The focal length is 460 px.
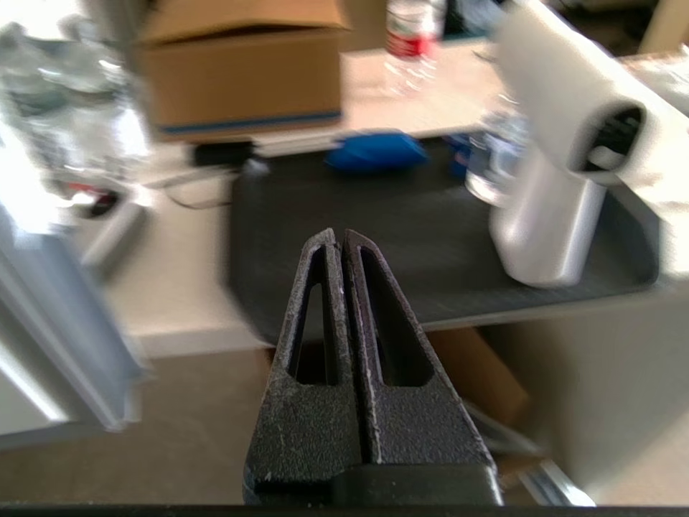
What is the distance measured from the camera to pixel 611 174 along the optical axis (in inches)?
14.44

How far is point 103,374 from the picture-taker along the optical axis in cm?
37.1

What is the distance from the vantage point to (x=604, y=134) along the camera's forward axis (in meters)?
0.345

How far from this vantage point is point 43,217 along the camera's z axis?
300 millimetres

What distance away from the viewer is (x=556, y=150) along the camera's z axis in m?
0.371

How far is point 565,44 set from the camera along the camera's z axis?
1.240 feet

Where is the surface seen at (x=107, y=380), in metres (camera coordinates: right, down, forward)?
(-0.203, 0.105, 0.376)

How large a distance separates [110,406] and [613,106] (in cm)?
45.0

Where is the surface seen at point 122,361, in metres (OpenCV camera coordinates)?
(-0.203, 0.094, 0.402)

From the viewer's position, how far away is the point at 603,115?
1.100 ft

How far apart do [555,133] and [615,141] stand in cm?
4.0

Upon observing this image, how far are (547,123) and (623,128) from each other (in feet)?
0.175

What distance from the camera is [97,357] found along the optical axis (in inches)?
14.26
